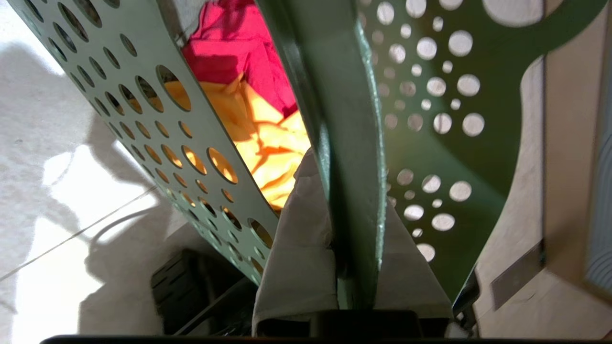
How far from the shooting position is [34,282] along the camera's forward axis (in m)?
0.458

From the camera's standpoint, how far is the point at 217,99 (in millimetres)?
381

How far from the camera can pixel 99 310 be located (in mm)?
498

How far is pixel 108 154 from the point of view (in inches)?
18.01

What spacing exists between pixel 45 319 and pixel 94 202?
196mm

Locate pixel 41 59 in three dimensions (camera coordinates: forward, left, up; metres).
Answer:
(0.404, 0.338, 0.148)

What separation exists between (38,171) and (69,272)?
0.161 meters

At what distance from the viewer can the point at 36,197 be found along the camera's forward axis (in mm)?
433

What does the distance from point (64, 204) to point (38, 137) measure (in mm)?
99

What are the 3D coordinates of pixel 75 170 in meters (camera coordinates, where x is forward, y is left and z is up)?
(0.445, 0.325, 0.004)

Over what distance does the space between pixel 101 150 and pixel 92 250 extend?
16.0 cm

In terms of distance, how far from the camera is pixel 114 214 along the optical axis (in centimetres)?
48.1

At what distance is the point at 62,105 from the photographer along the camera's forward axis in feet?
1.376

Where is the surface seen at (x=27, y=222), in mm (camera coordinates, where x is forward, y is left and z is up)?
(436, 386, -70)

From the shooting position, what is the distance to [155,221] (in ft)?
1.656

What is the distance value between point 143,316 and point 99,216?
185 millimetres

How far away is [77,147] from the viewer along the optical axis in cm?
43.9

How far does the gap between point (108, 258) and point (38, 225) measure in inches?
4.03
